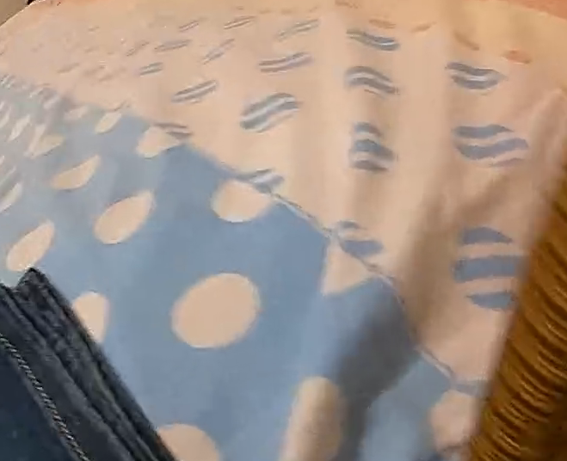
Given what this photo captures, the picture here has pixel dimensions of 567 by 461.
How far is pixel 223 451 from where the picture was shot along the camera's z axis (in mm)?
139

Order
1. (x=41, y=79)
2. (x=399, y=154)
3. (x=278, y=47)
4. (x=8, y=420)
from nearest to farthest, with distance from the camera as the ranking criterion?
(x=8, y=420) < (x=399, y=154) < (x=278, y=47) < (x=41, y=79)

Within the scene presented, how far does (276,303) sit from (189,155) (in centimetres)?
11.1

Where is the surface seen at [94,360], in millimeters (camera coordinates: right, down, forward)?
(-65, 45, 171)

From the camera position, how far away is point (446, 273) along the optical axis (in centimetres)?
16.3

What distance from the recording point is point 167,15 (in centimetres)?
51.6

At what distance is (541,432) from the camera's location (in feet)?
0.31

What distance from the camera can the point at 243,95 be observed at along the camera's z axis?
0.28 metres

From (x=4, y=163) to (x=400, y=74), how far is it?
295 millimetres

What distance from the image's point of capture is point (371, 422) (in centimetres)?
13.7

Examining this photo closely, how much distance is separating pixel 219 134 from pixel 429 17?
153 millimetres

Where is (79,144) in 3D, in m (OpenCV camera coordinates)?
(-0.126, -0.059, 0.319)

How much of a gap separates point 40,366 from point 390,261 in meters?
0.13

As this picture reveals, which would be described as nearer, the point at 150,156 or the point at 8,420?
the point at 8,420

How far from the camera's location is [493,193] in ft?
0.59

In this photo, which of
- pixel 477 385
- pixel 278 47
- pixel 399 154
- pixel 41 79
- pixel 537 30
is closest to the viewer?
pixel 477 385

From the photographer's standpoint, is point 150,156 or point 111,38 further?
point 111,38

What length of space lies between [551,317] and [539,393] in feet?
0.05

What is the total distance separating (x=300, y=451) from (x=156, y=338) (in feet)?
0.22

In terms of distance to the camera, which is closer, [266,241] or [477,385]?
[477,385]

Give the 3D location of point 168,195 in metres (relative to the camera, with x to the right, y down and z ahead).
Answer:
(-0.050, -0.016, 0.232)

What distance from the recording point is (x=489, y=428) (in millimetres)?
104

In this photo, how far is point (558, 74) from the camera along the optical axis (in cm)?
22.3
